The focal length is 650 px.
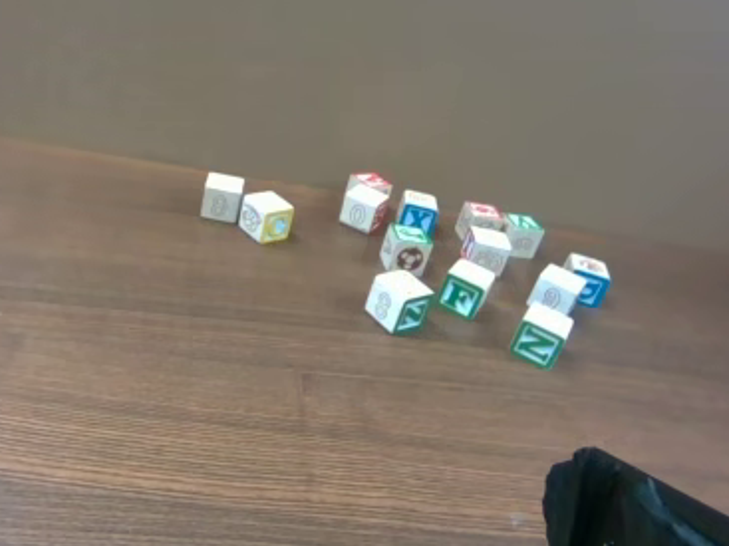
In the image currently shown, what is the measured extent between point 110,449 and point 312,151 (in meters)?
0.389

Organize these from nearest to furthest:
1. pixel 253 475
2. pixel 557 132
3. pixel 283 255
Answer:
pixel 253 475 → pixel 283 255 → pixel 557 132

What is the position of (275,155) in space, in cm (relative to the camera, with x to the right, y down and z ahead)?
(-8.8, -11.4, 61.9)

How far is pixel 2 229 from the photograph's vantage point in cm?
42.9

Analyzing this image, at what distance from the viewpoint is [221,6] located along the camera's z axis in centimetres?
53.8

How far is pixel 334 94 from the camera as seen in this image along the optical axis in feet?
1.960

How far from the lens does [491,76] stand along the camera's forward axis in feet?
2.017

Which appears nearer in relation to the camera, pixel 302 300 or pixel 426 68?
pixel 302 300

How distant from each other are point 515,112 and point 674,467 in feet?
1.147

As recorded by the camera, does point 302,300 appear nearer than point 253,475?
No

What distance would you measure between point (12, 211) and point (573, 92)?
0.509 metres

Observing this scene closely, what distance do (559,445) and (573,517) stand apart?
322 millimetres

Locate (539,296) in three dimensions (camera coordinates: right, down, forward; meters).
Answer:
(0.133, 0.018, 0.534)

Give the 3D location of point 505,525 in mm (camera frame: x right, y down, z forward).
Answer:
(68, 126, 340)

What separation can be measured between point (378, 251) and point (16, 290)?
0.291 meters

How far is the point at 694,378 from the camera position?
0.517m

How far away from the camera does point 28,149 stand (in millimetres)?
547

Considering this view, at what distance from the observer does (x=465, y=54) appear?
1.969 feet

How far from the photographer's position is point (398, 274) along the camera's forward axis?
0.464m

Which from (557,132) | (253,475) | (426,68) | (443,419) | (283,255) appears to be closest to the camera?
(253,475)

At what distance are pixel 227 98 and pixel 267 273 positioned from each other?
0.200 m

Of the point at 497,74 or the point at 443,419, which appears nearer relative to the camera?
the point at 443,419

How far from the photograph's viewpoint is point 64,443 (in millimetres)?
296
